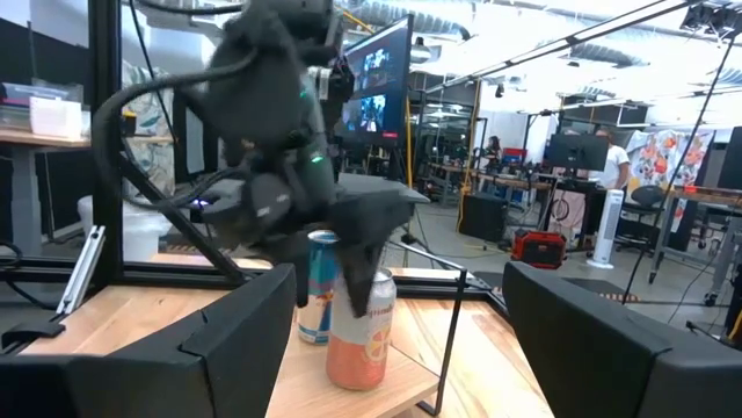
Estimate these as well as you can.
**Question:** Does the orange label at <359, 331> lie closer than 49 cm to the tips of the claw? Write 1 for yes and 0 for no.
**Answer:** 1

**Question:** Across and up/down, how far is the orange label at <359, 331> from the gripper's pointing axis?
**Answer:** 1.9 cm left / 19.4 cm down

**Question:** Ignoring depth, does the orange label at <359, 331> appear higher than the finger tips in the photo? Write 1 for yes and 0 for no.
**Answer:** 0

